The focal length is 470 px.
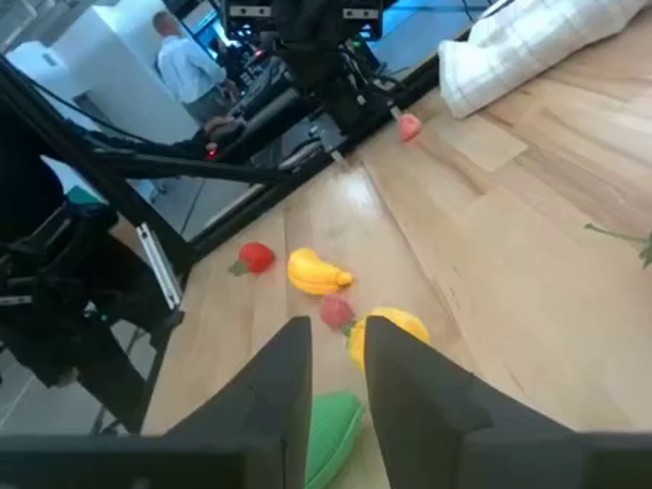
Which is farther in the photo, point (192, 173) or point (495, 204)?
point (192, 173)

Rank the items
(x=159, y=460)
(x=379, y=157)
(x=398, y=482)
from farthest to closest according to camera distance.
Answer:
(x=379, y=157) → (x=398, y=482) → (x=159, y=460)

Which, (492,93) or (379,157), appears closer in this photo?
(492,93)

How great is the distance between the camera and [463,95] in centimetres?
53.8

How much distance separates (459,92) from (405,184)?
122mm

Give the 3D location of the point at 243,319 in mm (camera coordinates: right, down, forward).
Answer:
(-92, 84, 522)

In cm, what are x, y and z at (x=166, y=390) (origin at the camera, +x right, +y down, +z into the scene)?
(-17.8, 16.3, 51.5)

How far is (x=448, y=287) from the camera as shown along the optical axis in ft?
1.159

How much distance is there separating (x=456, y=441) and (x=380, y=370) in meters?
0.031

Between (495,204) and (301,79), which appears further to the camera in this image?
(301,79)

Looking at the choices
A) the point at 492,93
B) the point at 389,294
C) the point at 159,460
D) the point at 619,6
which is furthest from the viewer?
the point at 492,93

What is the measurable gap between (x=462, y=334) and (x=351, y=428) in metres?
0.094

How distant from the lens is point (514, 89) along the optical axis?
53.1 centimetres

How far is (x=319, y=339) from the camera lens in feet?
1.321

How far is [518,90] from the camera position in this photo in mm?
524

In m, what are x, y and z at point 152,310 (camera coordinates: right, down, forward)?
(-0.285, 0.108, 0.756)

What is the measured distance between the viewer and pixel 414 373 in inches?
3.00

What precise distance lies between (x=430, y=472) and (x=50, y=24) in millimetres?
5303

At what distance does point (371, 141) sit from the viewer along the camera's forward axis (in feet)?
2.284

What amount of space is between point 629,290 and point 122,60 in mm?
4867

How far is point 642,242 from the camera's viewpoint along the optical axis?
0.924 feet

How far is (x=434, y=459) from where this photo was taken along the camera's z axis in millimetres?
67

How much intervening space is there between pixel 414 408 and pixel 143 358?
2.053ft
